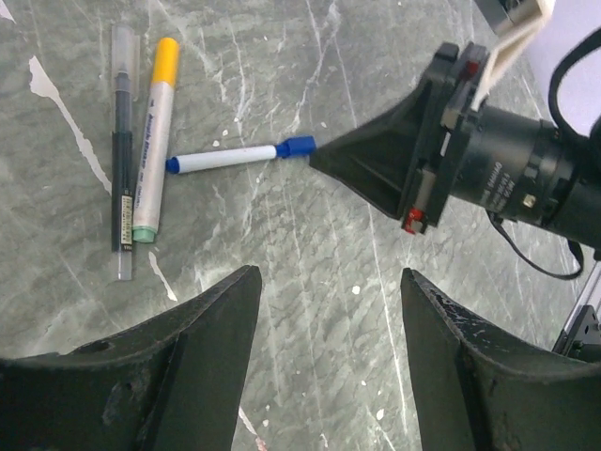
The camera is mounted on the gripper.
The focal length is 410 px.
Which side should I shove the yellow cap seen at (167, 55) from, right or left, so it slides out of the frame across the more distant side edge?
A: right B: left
B
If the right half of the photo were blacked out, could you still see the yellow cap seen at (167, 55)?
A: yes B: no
A
